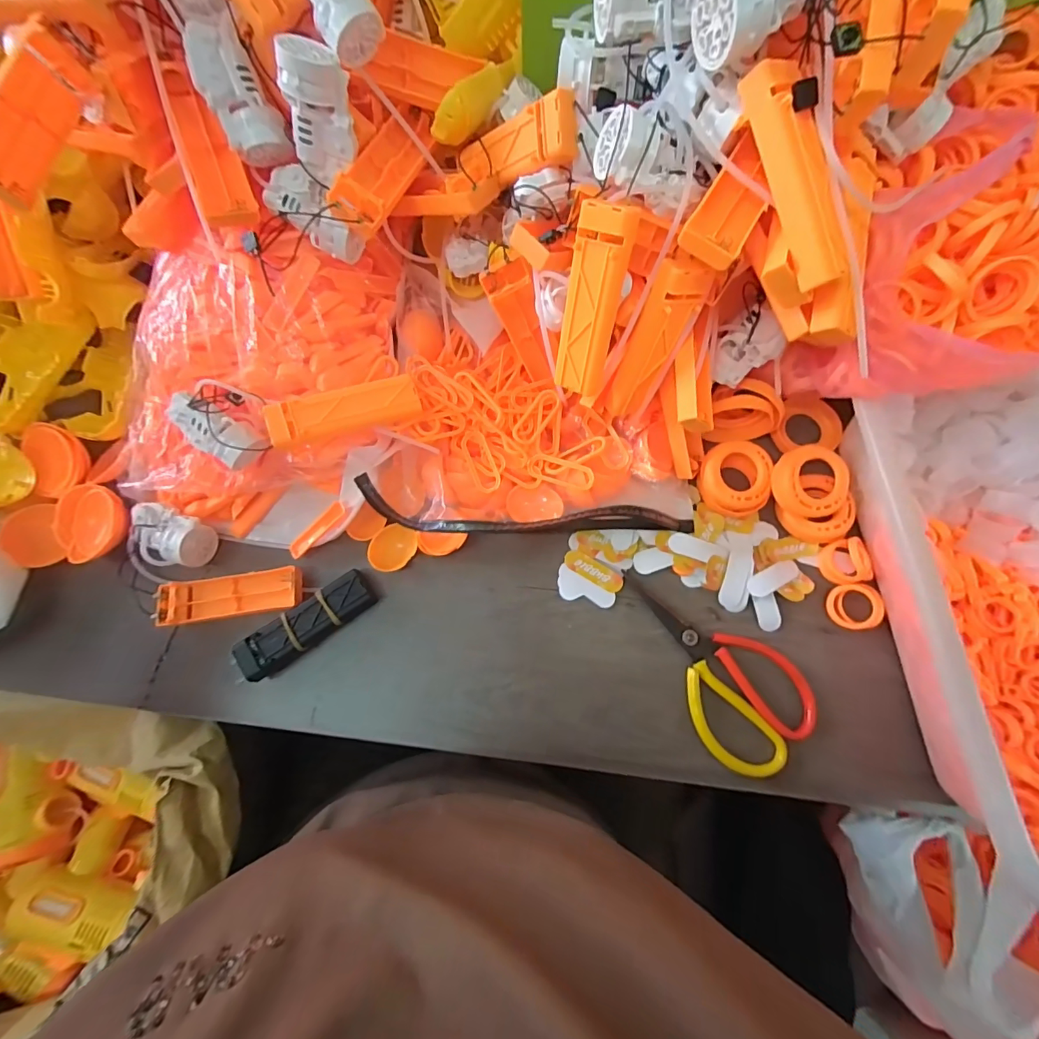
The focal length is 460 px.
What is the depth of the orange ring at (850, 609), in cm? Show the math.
Opposite edges: (825, 607), (884, 607)
True size ≈ 4.8 cm
Size in pixels = 884 − 825 = 59 px
Depth = focal length × true size ÷ size in pixels = 460 × 4.8 ÷ 59 = 37.4 cm
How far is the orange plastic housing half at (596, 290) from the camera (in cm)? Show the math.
Opposite edges: (614, 203), (575, 394)
True size ≈ 12.4 cm
Size in pixels = √((614 − 575)² + (394 − 203)²) = 195 px
Depth = focal length × true size ÷ size in pixels = 460 × 12.4 ÷ 195 = 29.3 cm
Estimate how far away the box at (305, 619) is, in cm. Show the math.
Opposite edges: (239, 671), (370, 581)
True size ≈ 12.8 cm
Size in pixels = √((370 − 239)² + (671 − 581)²) = 159 px
Depth = focal length × true size ÷ size in pixels = 460 × 12.8 ÷ 159 = 37.0 cm
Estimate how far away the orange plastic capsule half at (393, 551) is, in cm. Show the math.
Opposite edges: (366, 549), (418, 549)
True size ≈ 4.4 cm
Size in pixels = 418 − 366 = 52 px
Depth = focal length × true size ÷ size in pixels = 460 × 4.4 ÷ 52 = 38.9 cm
